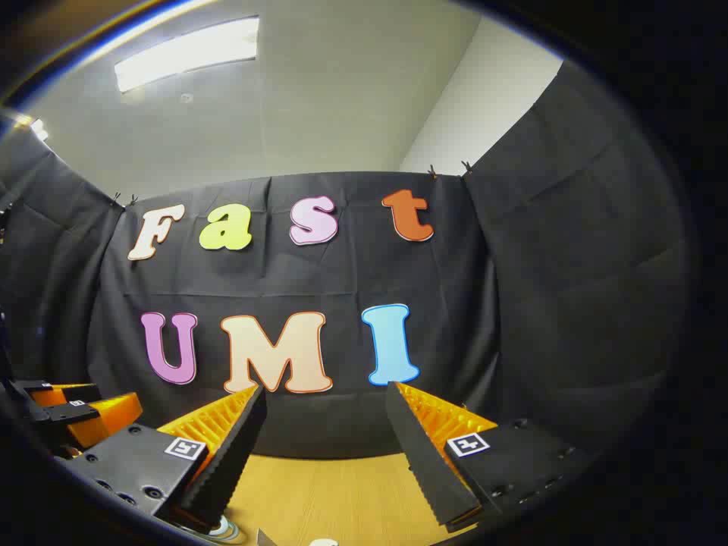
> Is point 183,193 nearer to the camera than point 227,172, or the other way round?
Point 183,193.
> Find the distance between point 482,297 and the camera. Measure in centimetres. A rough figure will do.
84 cm.
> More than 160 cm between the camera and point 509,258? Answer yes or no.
No.
